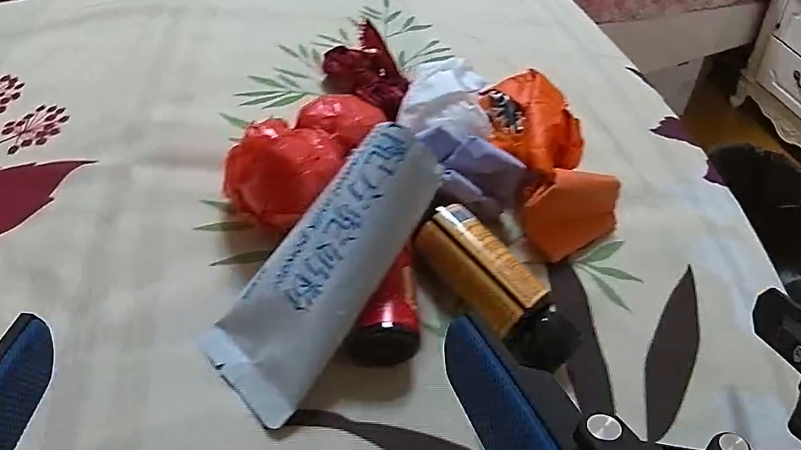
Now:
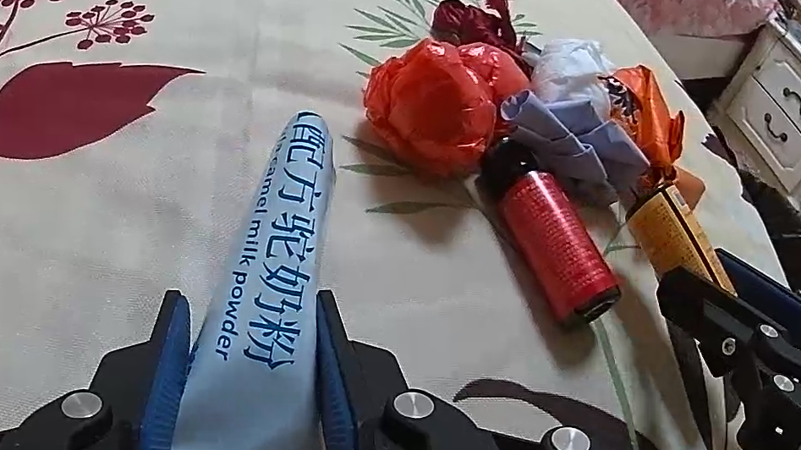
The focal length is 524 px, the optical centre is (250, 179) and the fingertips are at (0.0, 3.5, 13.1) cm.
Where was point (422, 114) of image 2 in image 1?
[258, 176]
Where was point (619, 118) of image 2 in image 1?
[498, 132]
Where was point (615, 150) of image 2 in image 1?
[484, 167]
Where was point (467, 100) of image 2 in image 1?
[294, 158]
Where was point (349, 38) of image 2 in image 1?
[234, 106]
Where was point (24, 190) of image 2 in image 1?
out of view
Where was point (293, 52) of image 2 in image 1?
[178, 130]
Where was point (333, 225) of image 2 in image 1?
[170, 280]
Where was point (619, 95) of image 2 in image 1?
[501, 106]
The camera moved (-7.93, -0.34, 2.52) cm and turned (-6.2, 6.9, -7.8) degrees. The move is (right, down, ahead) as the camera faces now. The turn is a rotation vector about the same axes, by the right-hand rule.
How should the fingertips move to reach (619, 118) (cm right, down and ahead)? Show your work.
Match in image 1: (498, 132)
Lens distortion: too large to triangulate
Estimated depth ≈ 18.8 cm
Right of the camera ≈ 16.3 cm
Down from the camera ≈ -2.7 cm
Offset = (right, down, depth) - fingertips = (16.3, -2.7, 18.8) - (0.0, 3.5, 13.1) = (16.3, -6.2, 5.7) cm
Between the fingers? no
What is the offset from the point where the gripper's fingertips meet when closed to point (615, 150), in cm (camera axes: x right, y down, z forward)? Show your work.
Match in image 1: (484, 167)
Lens distortion: too large to triangulate
Estimated depth ≈ 16.7 cm
Right of the camera ≈ 14.1 cm
Down from the camera ≈ -1.1 cm
Offset = (right, down, depth) - fingertips = (14.1, -1.1, 16.7) - (0.0, 3.5, 13.1) = (14.1, -4.6, 3.6) cm
Between the fingers? no
